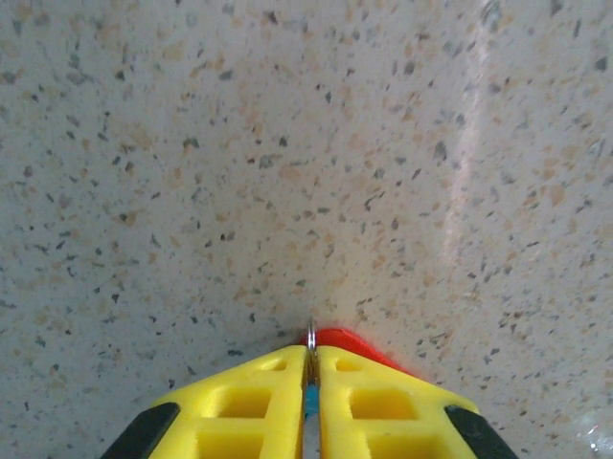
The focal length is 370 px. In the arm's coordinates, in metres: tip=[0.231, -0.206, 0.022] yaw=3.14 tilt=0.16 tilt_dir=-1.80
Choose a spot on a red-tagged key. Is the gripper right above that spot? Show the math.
Red-tagged key: pixel (351, 342)
Spot straight below the gripper: (310, 337)
Gap right in the picture ~ 0.012 m
Gap up in the picture ~ -0.001 m
Picture right, in the arm's axes = (cos(yaw), sin(yaw)) = (cos(3.14), sin(3.14)) = (-1.000, 0.002)
Picture up, in the arm's axes = (-sin(yaw), cos(yaw)) = (-0.002, -1.000)
Move = gap right * picture right + gap up * picture up = 0.012 * (-1.000, 0.002) + (-0.001) * (-0.002, -1.000) = (-0.012, 0.001) m
Goal = tip + move = (0.231, -0.206) + (-0.012, 0.001) = (0.219, -0.205) m
Length of the move = sqrt((-0.012)**2 + 0.001**2) = 0.012 m
Lined up (within 0.02 m)? 0.012 < 0.02, so yes
